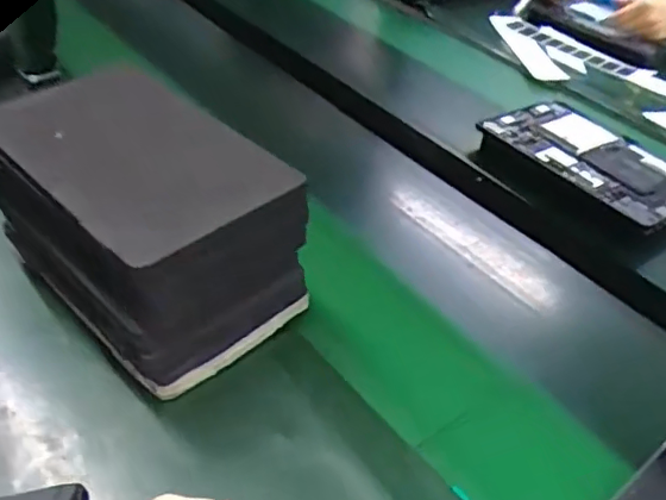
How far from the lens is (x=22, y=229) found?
1.901 feet

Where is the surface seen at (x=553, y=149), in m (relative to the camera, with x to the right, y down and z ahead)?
(0.276, -0.126, 0.853)

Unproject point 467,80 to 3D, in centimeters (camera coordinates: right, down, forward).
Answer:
(22.3, -28.0, 112.5)

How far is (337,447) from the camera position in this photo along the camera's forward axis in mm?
508

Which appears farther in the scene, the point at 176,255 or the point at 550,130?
the point at 550,130

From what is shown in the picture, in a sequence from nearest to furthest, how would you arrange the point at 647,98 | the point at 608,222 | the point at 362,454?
the point at 362,454
the point at 608,222
the point at 647,98

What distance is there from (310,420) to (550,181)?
47.2 cm

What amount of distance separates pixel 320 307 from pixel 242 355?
91 millimetres

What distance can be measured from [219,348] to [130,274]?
0.11 m

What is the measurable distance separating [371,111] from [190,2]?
684 millimetres

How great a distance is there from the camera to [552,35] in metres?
1.19

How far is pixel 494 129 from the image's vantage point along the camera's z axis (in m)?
0.87

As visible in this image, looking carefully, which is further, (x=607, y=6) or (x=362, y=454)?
(x=607, y=6)

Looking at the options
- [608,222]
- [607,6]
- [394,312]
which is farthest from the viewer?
[607,6]

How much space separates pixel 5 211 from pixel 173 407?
0.23 m

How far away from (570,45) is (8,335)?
99.2 cm

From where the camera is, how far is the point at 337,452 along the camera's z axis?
50.4cm

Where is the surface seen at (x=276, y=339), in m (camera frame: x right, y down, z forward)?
(-0.049, 0.077, 0.585)

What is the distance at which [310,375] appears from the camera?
0.57 meters

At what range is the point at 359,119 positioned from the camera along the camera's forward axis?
41.52 inches

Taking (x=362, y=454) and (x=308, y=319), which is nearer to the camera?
(x=362, y=454)

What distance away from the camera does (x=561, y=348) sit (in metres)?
0.79

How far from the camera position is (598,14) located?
1372 mm
